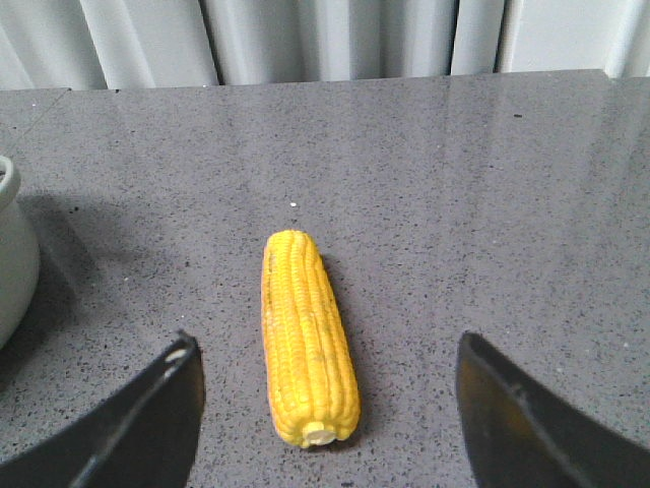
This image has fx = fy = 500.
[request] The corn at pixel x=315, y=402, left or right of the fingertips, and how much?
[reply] Left: 6 mm
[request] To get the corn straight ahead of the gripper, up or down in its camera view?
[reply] Down
